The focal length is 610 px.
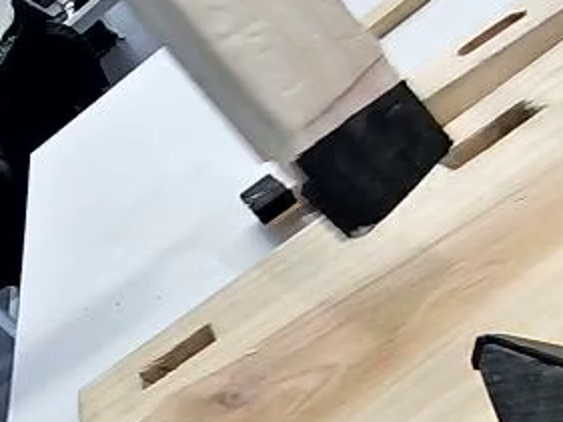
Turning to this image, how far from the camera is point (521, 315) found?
0.163 meters

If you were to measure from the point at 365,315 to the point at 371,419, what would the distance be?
0.040m

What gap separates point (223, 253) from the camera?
329mm

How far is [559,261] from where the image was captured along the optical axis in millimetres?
172

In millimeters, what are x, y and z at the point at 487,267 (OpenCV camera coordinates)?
(56, 17, 183)

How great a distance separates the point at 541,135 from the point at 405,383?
9.8 centimetres

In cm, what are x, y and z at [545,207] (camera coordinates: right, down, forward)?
(7.2, 0.1, 19.1)

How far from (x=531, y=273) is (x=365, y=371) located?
48mm

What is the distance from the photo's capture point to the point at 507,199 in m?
0.202

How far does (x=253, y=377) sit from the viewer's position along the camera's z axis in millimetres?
199

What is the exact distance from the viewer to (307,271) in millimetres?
230

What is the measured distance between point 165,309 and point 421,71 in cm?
16.9

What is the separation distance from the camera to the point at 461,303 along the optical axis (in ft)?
0.581

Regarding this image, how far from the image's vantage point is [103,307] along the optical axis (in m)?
0.353

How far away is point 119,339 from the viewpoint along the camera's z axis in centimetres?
31.6

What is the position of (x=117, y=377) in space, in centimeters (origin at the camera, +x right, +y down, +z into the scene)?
(-6.8, 6.9, 24.4)

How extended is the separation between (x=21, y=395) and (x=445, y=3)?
35.0 cm

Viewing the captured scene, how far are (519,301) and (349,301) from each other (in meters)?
0.052
